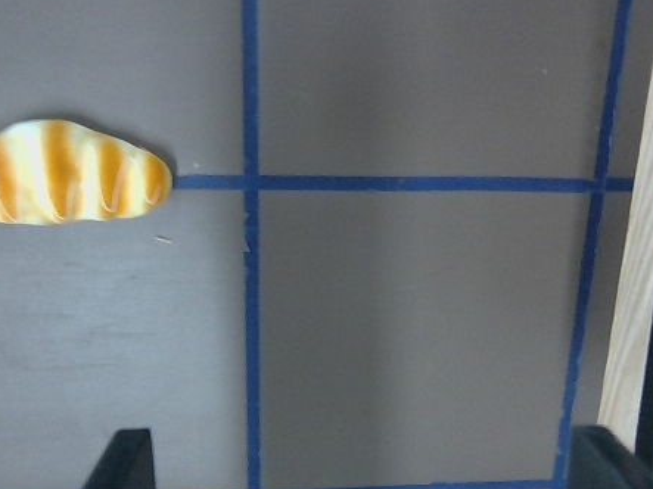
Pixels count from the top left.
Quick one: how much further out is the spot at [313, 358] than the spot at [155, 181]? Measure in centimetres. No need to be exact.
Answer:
7 centimetres
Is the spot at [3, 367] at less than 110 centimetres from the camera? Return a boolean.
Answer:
True
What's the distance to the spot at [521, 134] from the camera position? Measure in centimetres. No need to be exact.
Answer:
46 centimetres
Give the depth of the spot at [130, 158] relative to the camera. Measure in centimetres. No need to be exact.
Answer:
42 centimetres
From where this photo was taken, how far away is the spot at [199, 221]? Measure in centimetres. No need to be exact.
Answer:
45 centimetres
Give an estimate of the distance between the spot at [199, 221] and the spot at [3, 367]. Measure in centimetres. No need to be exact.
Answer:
17 centimetres
